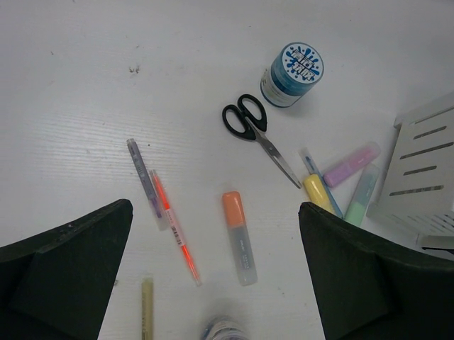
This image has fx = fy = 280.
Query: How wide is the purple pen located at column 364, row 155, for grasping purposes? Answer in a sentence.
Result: The true width of the purple pen located at column 364, row 155 is 2.6 cm.
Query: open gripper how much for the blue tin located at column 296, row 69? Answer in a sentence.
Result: Width-wise, the blue tin located at column 296, row 69 comes in at 6.0 cm.
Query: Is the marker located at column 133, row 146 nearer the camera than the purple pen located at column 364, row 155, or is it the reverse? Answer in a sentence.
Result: Of the marker located at column 133, row 146 and the purple pen located at column 364, row 155, the lower depth value goes to the marker.
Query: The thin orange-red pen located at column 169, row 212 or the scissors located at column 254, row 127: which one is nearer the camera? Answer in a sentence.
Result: In the depth comparison of the thin orange-red pen located at column 169, row 212 and the scissors located at column 254, row 127, the closer one is the thin orange-red pen.
